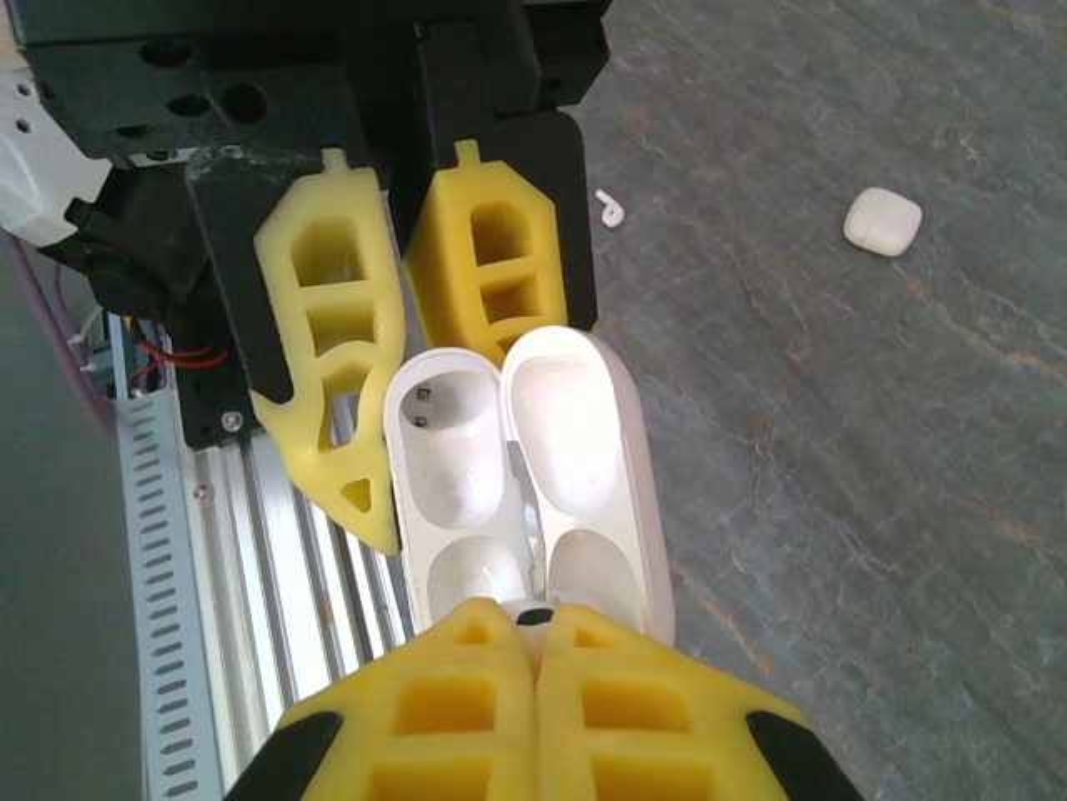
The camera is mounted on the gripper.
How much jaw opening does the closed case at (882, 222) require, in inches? 1.8 inches
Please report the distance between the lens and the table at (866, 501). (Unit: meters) 0.391 meters
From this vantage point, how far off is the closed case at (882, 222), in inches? 17.2 inches
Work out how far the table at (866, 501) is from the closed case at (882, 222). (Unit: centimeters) 18.9 centimeters
